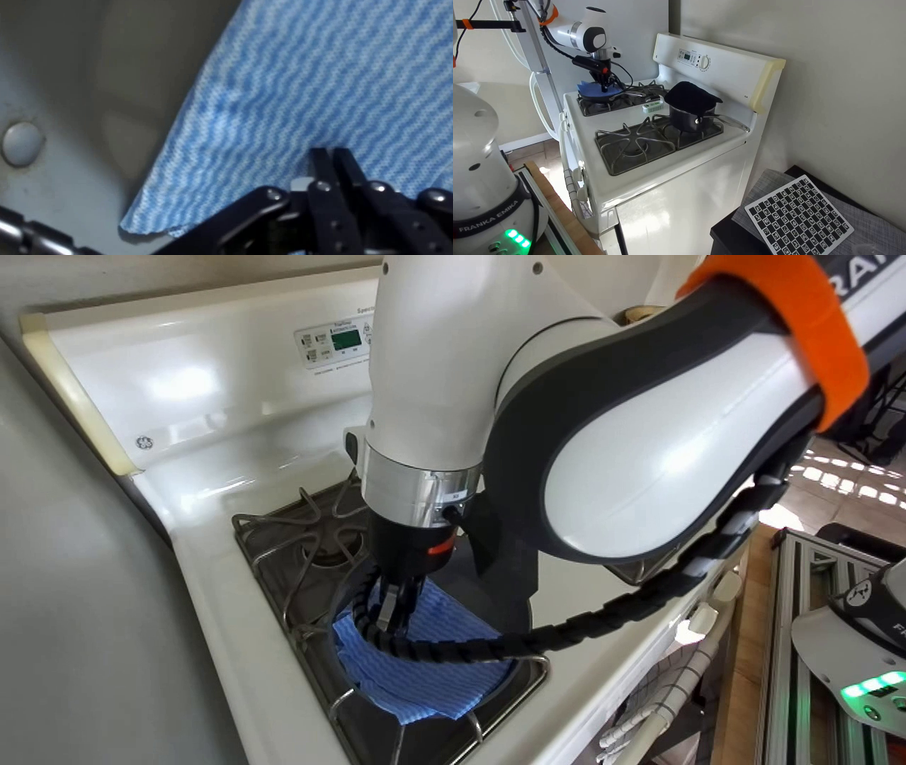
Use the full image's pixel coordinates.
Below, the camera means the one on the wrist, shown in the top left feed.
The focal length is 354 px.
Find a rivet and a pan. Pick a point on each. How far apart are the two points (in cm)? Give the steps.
Rivet: at (22, 144), depth ≈ 12.0 cm
Pan: at (61, 74), depth ≈ 12.8 cm
Difference across the image ≈ 2.7 cm
Depth difference = 12.8 - 12.0 = 0.8 cm
Total distance = √(difference across the image² + depth difference²) = √(2.7² + 0.8²) = 2.8 cm
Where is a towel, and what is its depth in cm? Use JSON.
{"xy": [388, 70], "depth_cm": 14.0}
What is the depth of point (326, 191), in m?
0.124
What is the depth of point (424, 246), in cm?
8.9
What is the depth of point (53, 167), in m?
0.132
